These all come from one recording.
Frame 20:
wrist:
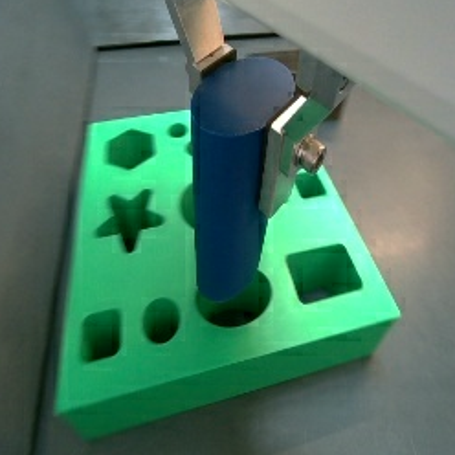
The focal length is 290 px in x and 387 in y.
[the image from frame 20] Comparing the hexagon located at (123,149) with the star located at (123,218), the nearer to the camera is the star.
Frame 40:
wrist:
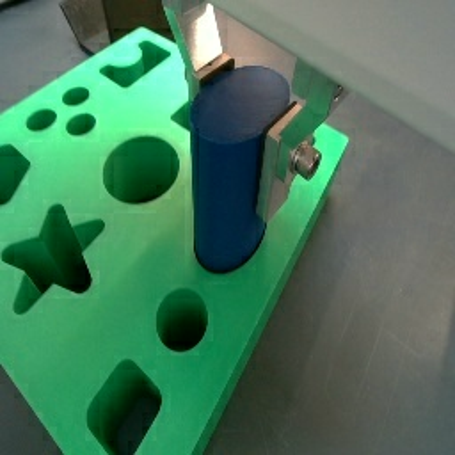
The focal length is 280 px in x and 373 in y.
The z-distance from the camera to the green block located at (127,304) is 14.7 centimeters.
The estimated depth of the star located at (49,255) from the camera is 17.6 centimeters.
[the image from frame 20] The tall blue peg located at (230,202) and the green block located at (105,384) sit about 11.8 centimeters from each other.
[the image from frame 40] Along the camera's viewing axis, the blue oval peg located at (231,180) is 11.9 centimeters out.
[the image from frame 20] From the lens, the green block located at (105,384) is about 17.4 centimeters away.
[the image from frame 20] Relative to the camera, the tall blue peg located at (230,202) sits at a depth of 13.5 centimeters.
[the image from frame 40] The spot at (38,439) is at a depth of 15.9 centimeters.
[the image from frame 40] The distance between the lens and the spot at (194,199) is 13.8 centimeters.
